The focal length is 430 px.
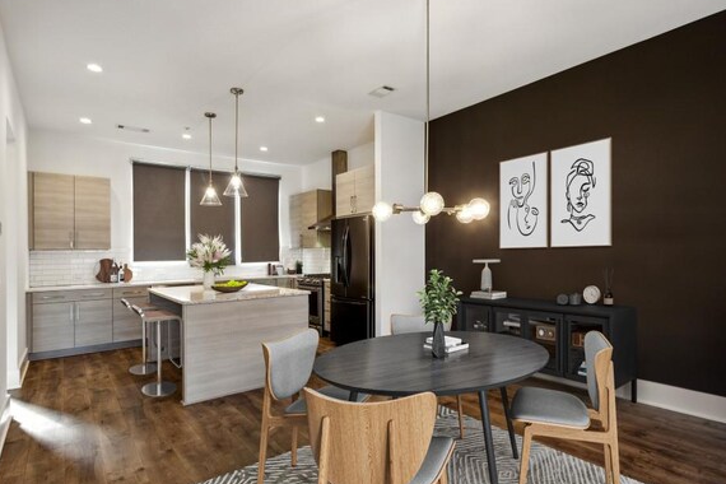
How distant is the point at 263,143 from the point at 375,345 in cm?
484

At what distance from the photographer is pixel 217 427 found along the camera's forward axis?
10.7 ft

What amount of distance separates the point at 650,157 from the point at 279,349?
10.8 feet

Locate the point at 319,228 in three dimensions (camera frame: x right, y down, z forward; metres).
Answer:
(-0.69, -0.21, 6.92)

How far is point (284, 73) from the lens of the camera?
4.14m

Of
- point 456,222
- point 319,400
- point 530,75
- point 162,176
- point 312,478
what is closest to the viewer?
point 319,400

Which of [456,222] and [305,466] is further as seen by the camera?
[456,222]

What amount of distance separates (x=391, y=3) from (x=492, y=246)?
2726mm

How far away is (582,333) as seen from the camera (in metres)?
3.54

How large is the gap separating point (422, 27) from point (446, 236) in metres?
2.63

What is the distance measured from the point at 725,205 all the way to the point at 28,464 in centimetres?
504

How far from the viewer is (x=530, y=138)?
14.3 feet

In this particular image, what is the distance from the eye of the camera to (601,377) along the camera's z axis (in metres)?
2.01

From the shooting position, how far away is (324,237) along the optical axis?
7156mm

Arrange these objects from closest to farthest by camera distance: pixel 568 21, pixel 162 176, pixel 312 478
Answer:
pixel 312 478
pixel 568 21
pixel 162 176

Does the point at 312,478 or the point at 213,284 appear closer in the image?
the point at 312,478

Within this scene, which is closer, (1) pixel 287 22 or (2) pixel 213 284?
(1) pixel 287 22

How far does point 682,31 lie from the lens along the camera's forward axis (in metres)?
3.30

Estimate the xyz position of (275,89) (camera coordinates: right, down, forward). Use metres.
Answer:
(-0.90, -1.58, 4.54)

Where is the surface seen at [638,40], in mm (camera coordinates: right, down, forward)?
(2269, -1658, 3483)

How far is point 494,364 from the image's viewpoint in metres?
2.14

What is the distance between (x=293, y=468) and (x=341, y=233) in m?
3.45

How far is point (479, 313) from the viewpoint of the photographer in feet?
14.2
